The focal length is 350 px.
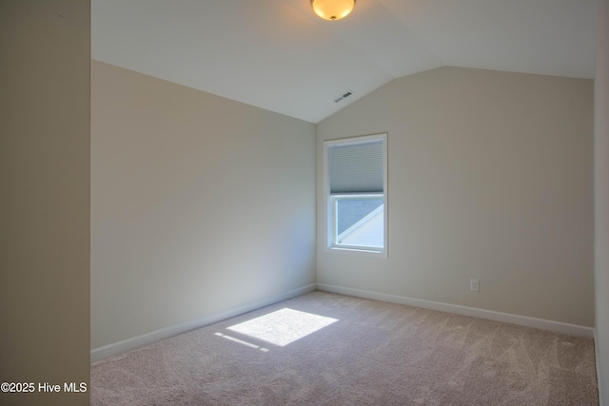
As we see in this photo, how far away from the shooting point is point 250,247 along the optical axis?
13.2ft

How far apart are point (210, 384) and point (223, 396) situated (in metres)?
0.18

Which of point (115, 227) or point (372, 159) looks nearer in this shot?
point (115, 227)

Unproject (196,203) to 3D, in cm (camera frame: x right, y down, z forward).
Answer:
(-107, 1, 345)

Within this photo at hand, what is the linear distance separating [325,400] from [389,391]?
1.45ft

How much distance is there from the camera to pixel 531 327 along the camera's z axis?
3420mm

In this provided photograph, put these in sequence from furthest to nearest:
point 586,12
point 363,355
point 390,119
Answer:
point 390,119
point 363,355
point 586,12

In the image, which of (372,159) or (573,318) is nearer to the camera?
(573,318)

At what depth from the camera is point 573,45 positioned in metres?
2.55

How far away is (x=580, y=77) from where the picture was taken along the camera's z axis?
3.16 m

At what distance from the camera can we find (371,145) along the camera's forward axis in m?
4.56

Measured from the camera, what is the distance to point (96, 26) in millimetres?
2432

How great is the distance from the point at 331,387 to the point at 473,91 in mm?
3273

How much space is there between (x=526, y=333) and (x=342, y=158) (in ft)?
9.49

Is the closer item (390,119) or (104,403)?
(104,403)

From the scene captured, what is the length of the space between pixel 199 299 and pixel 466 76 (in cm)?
369

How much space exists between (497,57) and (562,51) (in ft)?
1.90

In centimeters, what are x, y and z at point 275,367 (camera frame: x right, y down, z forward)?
(-22, 124, 262)

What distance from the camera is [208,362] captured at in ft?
8.83

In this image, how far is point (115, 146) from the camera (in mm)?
2834

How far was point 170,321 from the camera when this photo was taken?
325 centimetres

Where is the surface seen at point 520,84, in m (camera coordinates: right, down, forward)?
(2.16, -1.19, 3.49)

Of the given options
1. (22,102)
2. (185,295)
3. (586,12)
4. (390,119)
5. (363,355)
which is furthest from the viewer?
(390,119)
